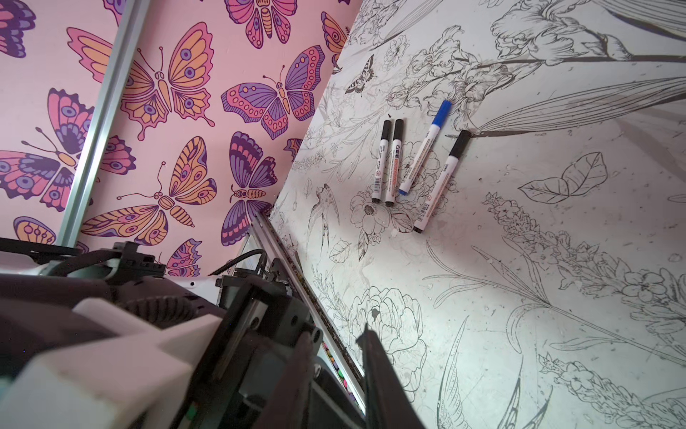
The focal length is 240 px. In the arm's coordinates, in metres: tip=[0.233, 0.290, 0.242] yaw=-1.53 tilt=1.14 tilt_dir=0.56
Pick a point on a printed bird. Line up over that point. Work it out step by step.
Printed bird: pixel (325, 195)
Where the gripper would land: (333, 346)
Error right in the image ~ -0.267 m
Error up in the image ~ 0.247 m
Image right, in the arm's axes = (cos(yaw), sin(yaw)) = (cos(-1.53), sin(-1.53)) = (0.041, -0.999)
Image up, in the arm's axes = (-sin(yaw), cos(yaw)) = (0.999, 0.041)
Move = error right * image right + error up * image up = -0.267 * (0.041, -0.999) + 0.247 * (0.999, 0.041) = (0.236, 0.277) m
New position = tip + move = (0.233, 0.290) + (0.236, 0.277) = (0.469, 0.567) m
Distance to move = sqrt(0.236**2 + 0.277**2) = 0.364 m
Already lined up (within 0.02 m)? 0.364 >= 0.02, so no
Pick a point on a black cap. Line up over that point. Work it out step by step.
Black cap: pixel (463, 139)
Where the gripper would land: (333, 346)
Error right in the image ~ 0.013 m
Error up in the image ~ 0.211 m
Image right, in the arm's axes = (cos(yaw), sin(yaw)) = (cos(-1.53), sin(-1.53)) = (0.041, -0.999)
Image up, in the arm's axes = (-sin(yaw), cos(yaw)) = (0.999, 0.041)
Move = error right * image right + error up * image up = 0.013 * (0.041, -0.999) + 0.211 * (0.999, 0.041) = (0.211, -0.004) m
New position = tip + move = (0.233, 0.290) + (0.211, -0.004) = (0.444, 0.286) m
Distance to move = sqrt(0.211**2 + (-0.004)**2) = 0.211 m
Already lined up (within 0.02 m)? 0.211 >= 0.02, so no
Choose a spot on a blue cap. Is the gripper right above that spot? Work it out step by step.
Blue cap: pixel (446, 104)
Where the gripper would land: (333, 346)
Error right in the image ~ 0.005 m
Error up in the image ~ 0.272 m
Image right, in the arm's axes = (cos(yaw), sin(yaw)) = (cos(-1.53), sin(-1.53)) = (0.041, -0.999)
Image up, in the arm's axes = (-sin(yaw), cos(yaw)) = (0.999, 0.041)
Move = error right * image right + error up * image up = 0.005 * (0.041, -0.999) + 0.272 * (0.999, 0.041) = (0.272, 0.006) m
New position = tip + move = (0.233, 0.290) + (0.272, 0.006) = (0.505, 0.296) m
Distance to move = sqrt(0.272**2 + 0.006**2) = 0.272 m
Lined up (within 0.02 m)? 0.272 >= 0.02, so no
